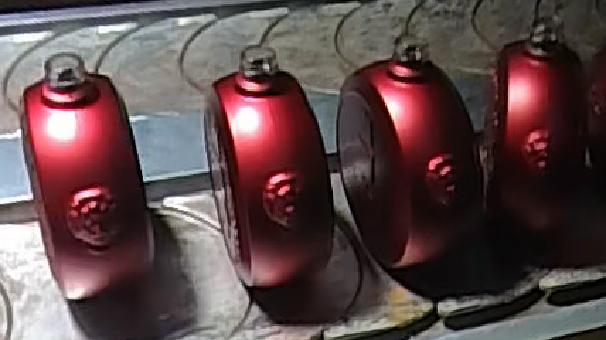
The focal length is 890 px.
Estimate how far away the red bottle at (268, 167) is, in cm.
58.2
